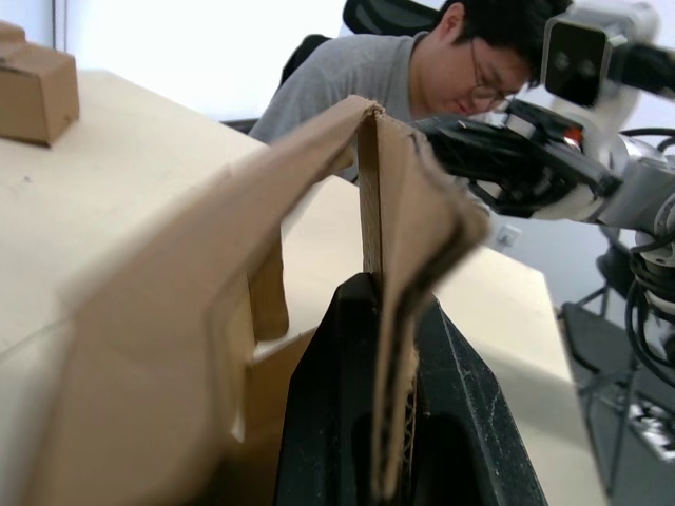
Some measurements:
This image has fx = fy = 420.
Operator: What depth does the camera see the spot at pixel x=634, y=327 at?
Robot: 38.3 centimetres
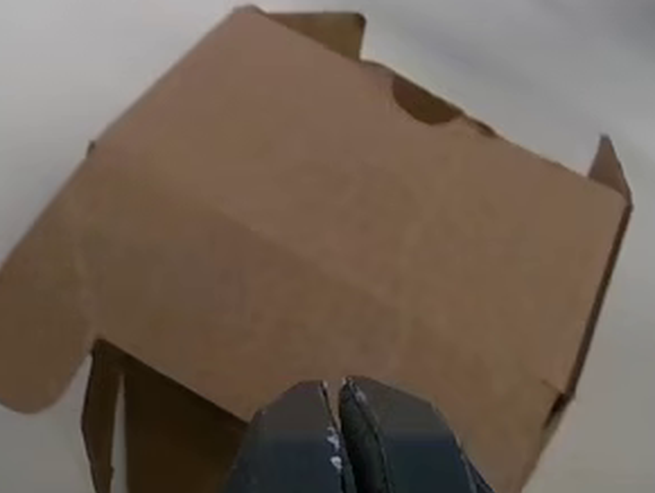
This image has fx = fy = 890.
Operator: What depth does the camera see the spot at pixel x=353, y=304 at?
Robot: 15.8 centimetres
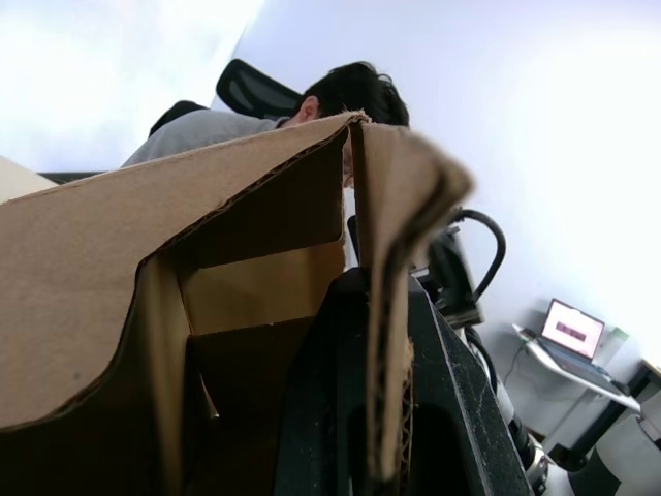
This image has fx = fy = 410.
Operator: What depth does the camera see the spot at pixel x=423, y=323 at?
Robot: 7.0 centimetres
